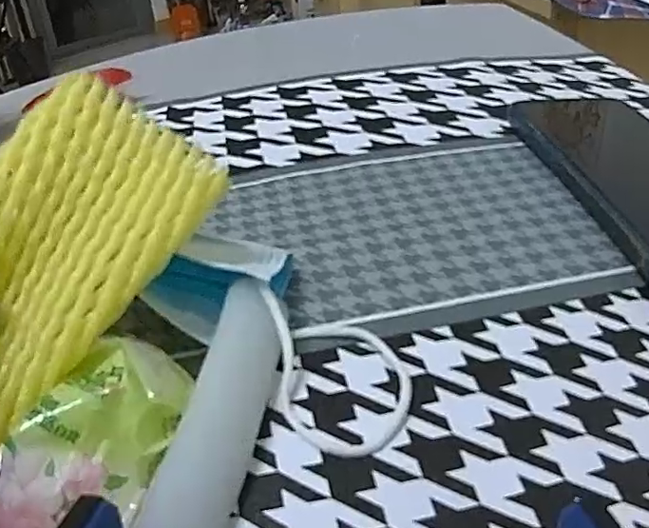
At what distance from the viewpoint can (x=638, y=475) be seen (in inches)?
5.25

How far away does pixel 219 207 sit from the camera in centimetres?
25.8

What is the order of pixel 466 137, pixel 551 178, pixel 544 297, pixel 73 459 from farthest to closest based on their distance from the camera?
pixel 466 137 > pixel 551 178 > pixel 544 297 > pixel 73 459

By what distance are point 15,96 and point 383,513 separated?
494 mm

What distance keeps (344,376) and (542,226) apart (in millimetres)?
108

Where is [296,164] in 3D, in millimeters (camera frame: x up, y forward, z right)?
(49, 281, -13)

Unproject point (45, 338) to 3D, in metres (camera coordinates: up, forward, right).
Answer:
(-0.019, 0.149, -0.078)

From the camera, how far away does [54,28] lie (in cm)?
347.7

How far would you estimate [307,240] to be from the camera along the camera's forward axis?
0.756 ft

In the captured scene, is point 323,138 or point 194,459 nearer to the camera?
point 194,459

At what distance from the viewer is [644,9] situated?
0.56 m

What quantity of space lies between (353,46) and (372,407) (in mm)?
339

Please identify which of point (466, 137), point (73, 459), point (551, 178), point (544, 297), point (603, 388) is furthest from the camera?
point (466, 137)

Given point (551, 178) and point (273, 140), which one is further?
point (273, 140)

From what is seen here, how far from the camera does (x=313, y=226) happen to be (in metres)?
0.24

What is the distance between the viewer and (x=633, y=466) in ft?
0.45

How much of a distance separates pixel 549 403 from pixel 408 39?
351mm

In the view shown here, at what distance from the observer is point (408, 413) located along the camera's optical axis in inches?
6.29

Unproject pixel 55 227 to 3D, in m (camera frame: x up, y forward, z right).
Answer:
(0.012, 0.158, -0.078)

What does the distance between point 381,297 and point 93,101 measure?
0.380ft

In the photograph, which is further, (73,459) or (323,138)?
(323,138)

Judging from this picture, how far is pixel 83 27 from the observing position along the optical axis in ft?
11.57

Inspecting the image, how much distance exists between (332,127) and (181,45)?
25.9cm
